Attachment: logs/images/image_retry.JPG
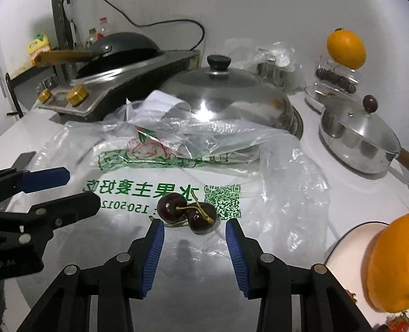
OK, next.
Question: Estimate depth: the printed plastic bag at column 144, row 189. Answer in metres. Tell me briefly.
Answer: Roughly 0.202 metres.

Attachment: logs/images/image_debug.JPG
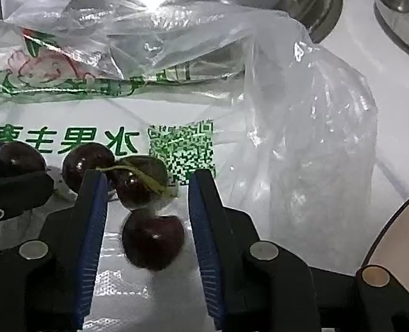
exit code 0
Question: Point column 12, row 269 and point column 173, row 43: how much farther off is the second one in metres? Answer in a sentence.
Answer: Point column 173, row 43 is 0.125 metres farther back.

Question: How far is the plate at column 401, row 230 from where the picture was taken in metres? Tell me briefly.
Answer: 0.151 metres, roughly.

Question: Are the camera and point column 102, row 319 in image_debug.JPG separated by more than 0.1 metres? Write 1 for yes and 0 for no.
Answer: 1

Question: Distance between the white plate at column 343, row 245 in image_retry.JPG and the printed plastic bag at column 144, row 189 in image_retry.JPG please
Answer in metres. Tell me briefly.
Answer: Around 0.215 metres, point to point.

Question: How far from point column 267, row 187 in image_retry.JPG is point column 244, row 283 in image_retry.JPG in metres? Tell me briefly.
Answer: 0.113 metres

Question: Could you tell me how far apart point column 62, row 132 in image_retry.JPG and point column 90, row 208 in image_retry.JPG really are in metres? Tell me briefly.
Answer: roughly 0.113 metres

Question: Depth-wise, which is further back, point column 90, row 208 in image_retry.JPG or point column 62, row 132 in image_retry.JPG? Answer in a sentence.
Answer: It's point column 62, row 132 in image_retry.JPG.

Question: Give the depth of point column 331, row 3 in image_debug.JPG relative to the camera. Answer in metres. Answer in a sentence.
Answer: It's 0.301 metres away.

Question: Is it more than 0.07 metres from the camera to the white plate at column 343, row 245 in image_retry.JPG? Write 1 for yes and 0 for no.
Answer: 1

